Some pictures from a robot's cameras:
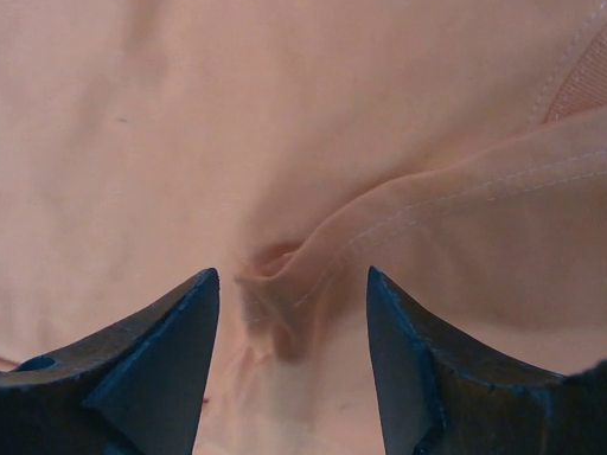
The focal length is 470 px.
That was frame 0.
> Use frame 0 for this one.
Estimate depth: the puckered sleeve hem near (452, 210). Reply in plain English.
Seen from the camera, the puckered sleeve hem near (452, 210) lies at a depth of 15.7 cm.
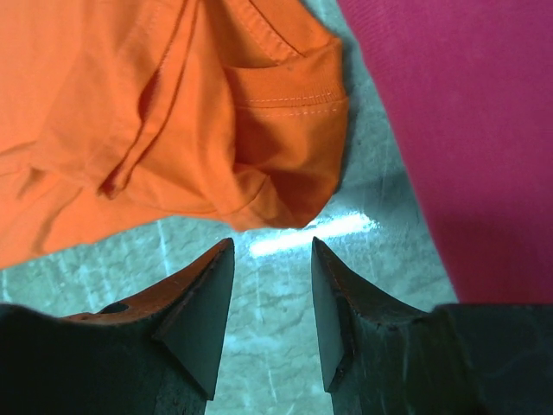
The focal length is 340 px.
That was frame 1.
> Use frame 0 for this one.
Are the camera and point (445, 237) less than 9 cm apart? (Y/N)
N
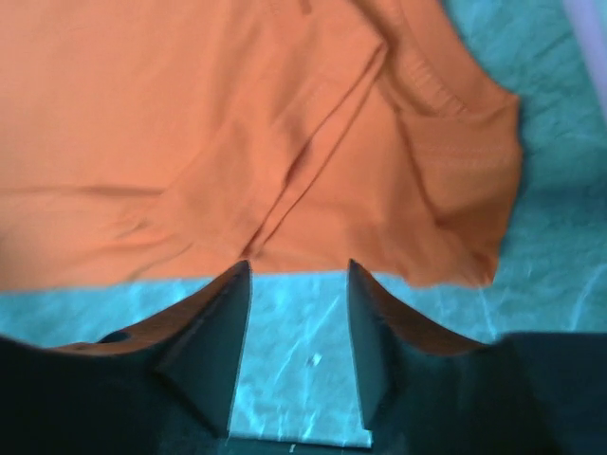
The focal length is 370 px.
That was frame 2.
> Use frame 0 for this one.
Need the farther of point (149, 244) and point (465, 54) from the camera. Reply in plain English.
Checking point (149, 244) against point (465, 54), the farther from the camera turns out to be point (149, 244).
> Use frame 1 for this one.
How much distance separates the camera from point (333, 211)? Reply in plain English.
The distance from the camera to point (333, 211) comes out to 17.8 cm.
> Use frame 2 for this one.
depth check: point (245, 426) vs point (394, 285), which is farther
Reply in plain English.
Of point (245, 426) and point (394, 285), the more remote from the camera is point (245, 426).
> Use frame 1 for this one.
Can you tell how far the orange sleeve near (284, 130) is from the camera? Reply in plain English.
The orange sleeve near (284, 130) appears at a camera distance of 15.8 cm.
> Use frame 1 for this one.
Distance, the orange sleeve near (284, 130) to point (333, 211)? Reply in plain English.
From the orange sleeve near (284, 130) to point (333, 211) it is 5.0 cm.
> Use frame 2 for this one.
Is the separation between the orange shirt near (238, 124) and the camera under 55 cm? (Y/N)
Y
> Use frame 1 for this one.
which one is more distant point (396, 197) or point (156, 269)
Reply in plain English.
Ranking point (396, 197) and point (156, 269) by depth, the farther comes out as point (156, 269).
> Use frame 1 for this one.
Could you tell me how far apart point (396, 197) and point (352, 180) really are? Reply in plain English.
Measured point to point, point (396, 197) and point (352, 180) are 2.3 cm apart.
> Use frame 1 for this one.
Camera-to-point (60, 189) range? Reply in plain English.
From the lens, point (60, 189) is about 25.8 cm away.
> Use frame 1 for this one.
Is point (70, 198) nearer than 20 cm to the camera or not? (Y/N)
N
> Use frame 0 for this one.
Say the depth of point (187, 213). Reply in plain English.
From where the picture was taken, point (187, 213) is about 17.3 cm away.
